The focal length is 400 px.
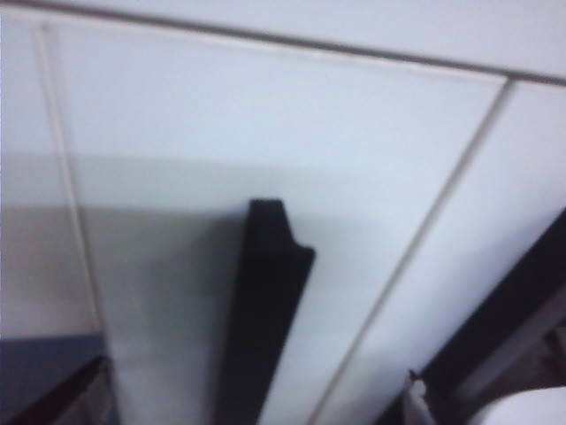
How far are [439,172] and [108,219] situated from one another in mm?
61

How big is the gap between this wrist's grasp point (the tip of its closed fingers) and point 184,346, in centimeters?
2.0

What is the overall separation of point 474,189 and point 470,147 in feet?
0.037

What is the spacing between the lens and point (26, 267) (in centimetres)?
7.5

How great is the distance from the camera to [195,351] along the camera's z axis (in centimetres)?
10.5

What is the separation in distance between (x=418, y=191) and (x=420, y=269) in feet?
0.087

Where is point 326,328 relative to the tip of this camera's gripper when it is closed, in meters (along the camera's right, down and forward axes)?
(0.019, -0.007, 0.014)

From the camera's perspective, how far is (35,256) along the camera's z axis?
2.89 inches

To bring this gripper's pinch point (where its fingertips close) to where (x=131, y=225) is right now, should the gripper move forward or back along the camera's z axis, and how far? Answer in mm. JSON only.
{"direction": "back", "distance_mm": 23}

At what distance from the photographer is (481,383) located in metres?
0.118

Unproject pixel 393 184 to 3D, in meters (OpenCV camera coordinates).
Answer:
(0.020, -0.006, 0.077)

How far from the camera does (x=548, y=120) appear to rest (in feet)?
0.240

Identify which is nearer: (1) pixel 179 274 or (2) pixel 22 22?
(2) pixel 22 22

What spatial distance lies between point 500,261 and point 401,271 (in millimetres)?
26

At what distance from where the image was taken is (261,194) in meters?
0.072

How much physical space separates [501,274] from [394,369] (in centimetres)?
5.1

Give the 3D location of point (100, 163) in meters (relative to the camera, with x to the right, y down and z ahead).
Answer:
(-0.029, -0.008, 0.063)

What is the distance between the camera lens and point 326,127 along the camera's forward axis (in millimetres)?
65

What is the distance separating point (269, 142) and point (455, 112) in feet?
0.105

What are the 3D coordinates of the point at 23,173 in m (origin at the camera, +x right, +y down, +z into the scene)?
(-0.041, -0.006, 0.062)

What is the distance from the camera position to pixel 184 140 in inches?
2.46

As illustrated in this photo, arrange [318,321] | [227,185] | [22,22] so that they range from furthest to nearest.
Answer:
[318,321], [227,185], [22,22]

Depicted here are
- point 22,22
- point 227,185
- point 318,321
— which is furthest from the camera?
point 318,321

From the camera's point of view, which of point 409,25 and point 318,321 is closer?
point 409,25

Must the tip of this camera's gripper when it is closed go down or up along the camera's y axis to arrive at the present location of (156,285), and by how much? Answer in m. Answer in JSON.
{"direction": "up", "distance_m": 0.023}

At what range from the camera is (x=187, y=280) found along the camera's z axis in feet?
0.278

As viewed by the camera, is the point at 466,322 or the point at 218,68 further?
the point at 466,322
